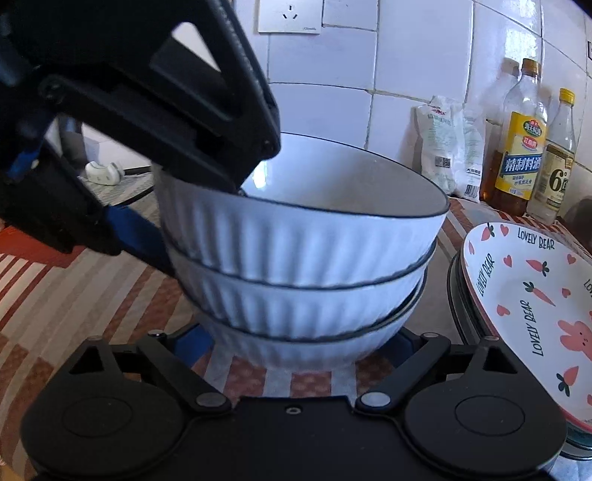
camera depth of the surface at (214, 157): 7.2 centimetres
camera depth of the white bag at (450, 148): 33.5 centimetres
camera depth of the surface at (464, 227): 28.5 centimetres
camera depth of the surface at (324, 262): 6.2 centimetres
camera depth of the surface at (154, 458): 3.3 centimetres
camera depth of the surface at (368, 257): 6.3 centimetres
